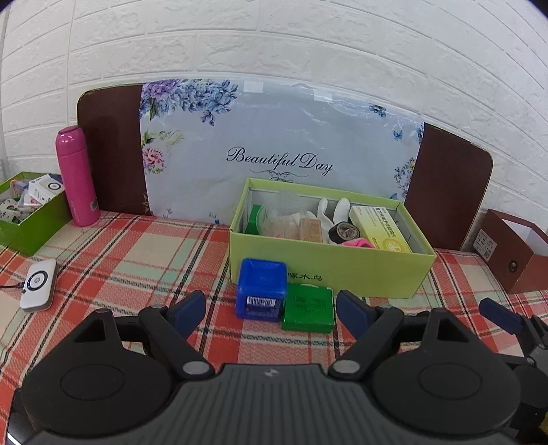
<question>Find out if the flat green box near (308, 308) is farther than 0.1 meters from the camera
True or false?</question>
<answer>True.</answer>
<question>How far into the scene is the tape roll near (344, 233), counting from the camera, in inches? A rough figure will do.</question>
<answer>~14 inches.</answer>
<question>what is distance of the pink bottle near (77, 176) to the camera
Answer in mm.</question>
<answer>~365 millimeters.</answer>
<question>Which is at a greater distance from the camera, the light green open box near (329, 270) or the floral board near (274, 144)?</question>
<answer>The floral board.</answer>
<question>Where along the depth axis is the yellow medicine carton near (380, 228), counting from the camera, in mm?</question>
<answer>~364 millimeters.</answer>
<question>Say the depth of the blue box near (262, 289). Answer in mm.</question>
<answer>~270 millimeters.</answer>
